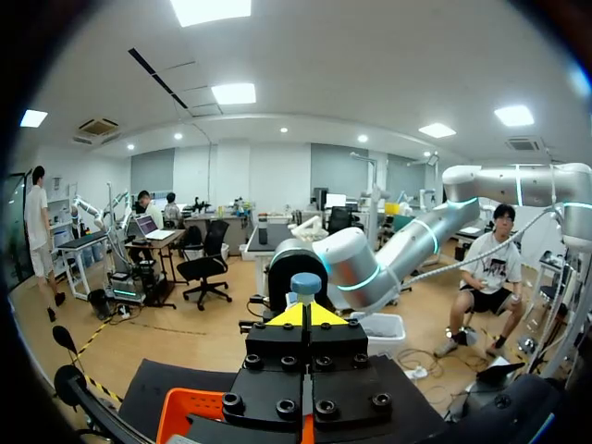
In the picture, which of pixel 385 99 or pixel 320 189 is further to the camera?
pixel 320 189

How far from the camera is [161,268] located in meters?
2.470

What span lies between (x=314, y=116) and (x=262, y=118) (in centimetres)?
94.2

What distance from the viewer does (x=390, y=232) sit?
2.364 metres

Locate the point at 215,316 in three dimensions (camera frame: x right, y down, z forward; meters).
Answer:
(-0.903, 0.861, 1.688)

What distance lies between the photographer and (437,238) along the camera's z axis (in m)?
0.383

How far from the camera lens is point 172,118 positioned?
2.507m

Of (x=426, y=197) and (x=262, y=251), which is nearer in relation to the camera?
(x=262, y=251)

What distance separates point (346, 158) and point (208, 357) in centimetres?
537.5

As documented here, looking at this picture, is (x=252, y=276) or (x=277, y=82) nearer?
(x=277, y=82)

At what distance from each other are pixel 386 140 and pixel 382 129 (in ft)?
2.195

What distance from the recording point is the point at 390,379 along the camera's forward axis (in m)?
0.341

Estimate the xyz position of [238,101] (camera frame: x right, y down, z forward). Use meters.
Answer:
(-0.993, -1.925, 2.326)

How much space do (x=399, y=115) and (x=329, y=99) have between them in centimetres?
128.5

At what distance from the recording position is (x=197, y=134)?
343.2 cm

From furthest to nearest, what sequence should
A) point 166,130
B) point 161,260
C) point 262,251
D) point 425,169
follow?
1. point 425,169
2. point 166,130
3. point 161,260
4. point 262,251

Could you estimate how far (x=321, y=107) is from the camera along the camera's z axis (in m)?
2.826

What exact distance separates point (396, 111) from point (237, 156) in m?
3.594

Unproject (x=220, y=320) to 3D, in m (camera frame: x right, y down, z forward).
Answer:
(-0.822, 0.871, 1.644)

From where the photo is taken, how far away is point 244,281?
254.4cm

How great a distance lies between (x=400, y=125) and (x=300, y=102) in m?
2.056

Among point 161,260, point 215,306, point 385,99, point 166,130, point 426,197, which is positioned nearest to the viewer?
point 215,306

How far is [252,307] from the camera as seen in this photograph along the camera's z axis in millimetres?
1958
